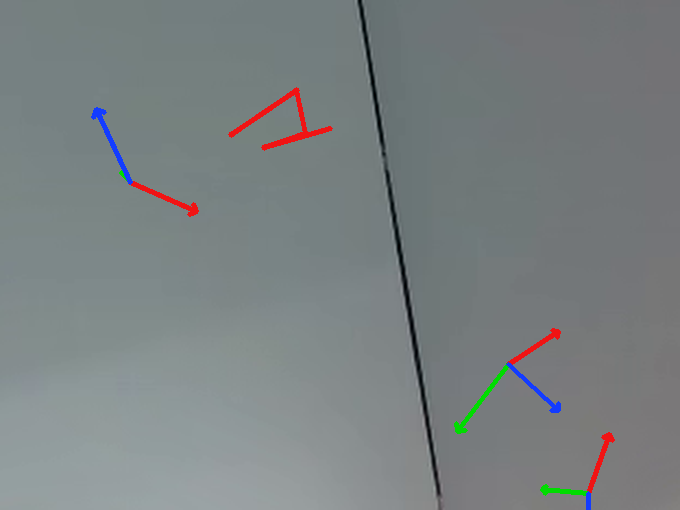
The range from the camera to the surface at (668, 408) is 77 centimetres.
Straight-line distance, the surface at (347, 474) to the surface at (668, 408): 33 centimetres.
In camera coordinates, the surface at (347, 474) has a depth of 104 centimetres.
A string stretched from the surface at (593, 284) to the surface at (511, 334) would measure 12 centimetres.
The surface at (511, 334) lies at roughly 91 centimetres from the camera.
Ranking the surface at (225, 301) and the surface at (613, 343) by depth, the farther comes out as the surface at (225, 301).
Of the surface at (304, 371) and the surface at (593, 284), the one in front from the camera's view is the surface at (593, 284).
